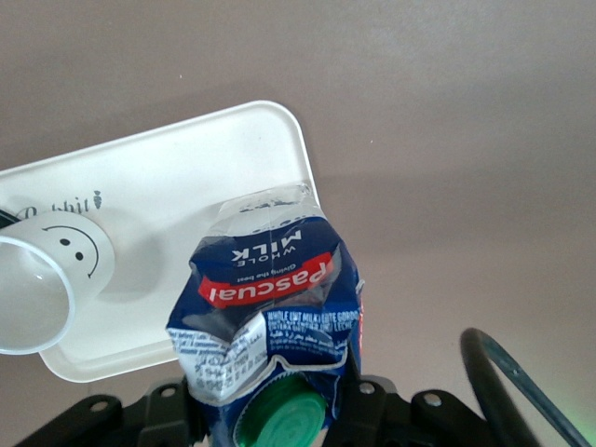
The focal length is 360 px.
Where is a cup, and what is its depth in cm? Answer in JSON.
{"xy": [57, 255], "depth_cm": 25.4}
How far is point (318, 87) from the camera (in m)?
0.31
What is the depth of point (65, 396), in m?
0.39
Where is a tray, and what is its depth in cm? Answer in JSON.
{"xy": [154, 186], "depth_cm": 32.2}
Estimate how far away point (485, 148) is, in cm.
33.7
